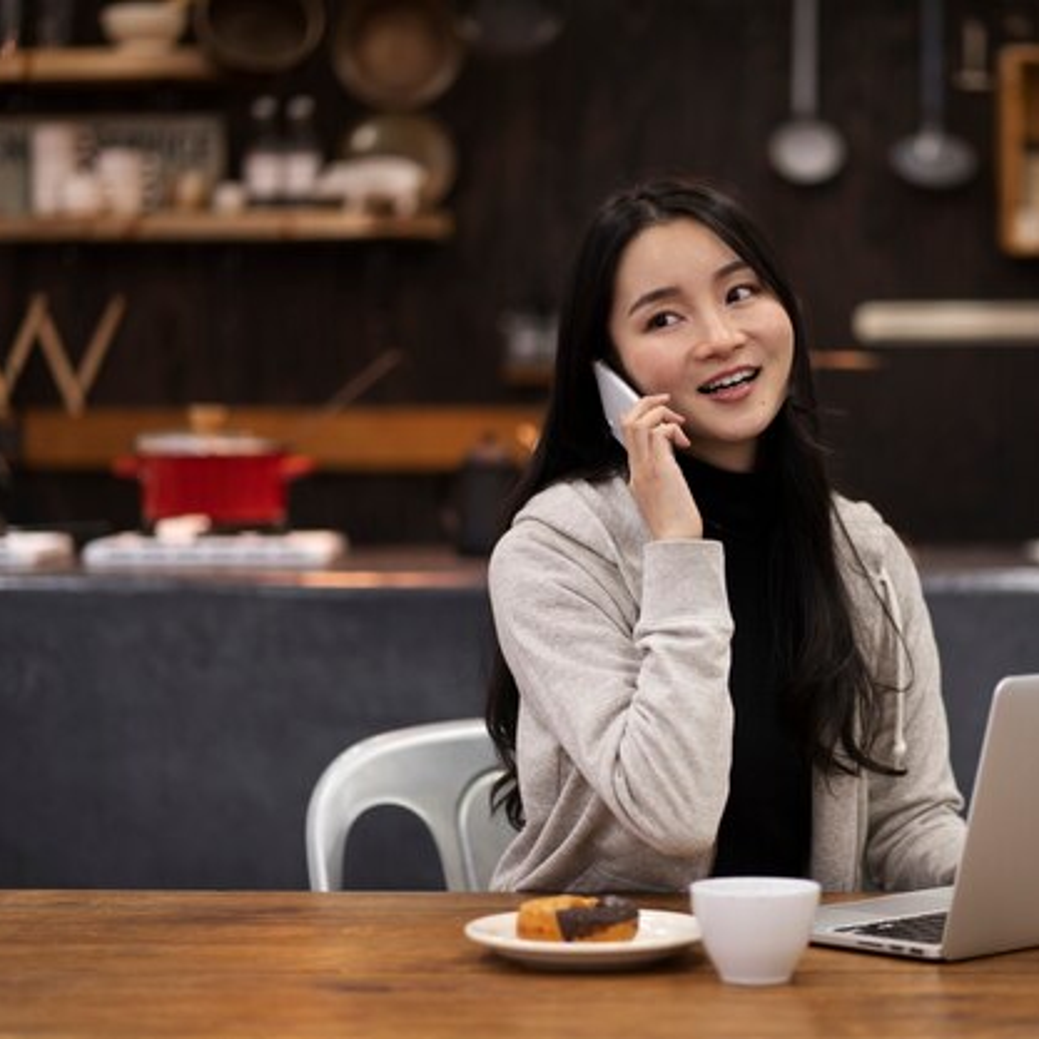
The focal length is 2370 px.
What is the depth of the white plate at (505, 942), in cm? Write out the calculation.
Edges: (466, 939), (699, 935)
Real size ~ 15.7 cm
Size in pixels = sqrt((699 - 466)**2 + (939 - 935)**2) = 233 px
Depth = focal length * real size / size in pixels = 2370 * 15.7 / 233 = 159.7 cm
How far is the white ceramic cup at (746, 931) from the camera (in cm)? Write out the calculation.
Edges: (689, 902), (820, 902)
Real size ~ 8.5 cm
Size in pixels = 820 - 689 = 131 px
Depth = focal length * real size / size in pixels = 2370 * 8.5 / 131 = 153.8 cm
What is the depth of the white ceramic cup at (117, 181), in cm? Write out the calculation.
Edges: (120, 147), (120, 215)
Real size ~ 15.8 cm
Size in pixels = 215 - 147 = 68 px
Depth = focal length * real size / size in pixels = 2370 * 15.8 / 68 = 550.7 cm
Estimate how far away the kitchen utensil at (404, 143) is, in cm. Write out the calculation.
Edges: (353, 126), (452, 188)
Real size ~ 26.9 cm
Size in pixels = sqrt((452 - 353)**2 + (188 - 126)**2) = 117 px
Depth = focal length * real size / size in pixels = 2370 * 26.9 / 117 = 544.9 cm
